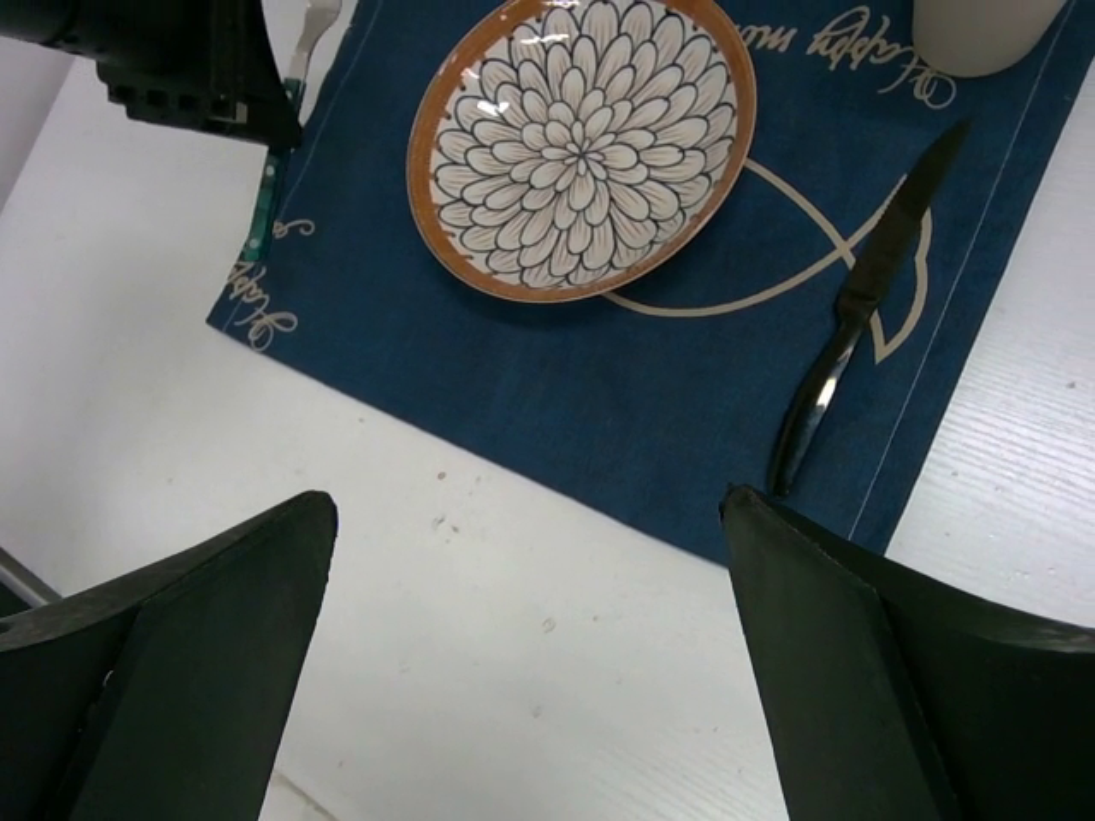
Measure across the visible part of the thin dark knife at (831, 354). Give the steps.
True size ≈ 20.0 cm
Opposite edges: (768, 483), (942, 134)
Apparent size = √((942 - 768)² + (483 - 134)²) = 390 px
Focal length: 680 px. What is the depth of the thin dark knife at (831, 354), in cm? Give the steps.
Distance from the camera = focal length · true size / apparent size = 680 · 20.0 / 390 = 34.9 cm
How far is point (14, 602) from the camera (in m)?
0.499
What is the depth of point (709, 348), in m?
0.362
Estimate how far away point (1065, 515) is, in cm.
29.6
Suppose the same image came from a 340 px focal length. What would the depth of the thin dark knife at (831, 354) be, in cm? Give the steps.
Distance from the camera = focal length · true size / apparent size = 340 · 20.0 / 390 = 17.4 cm
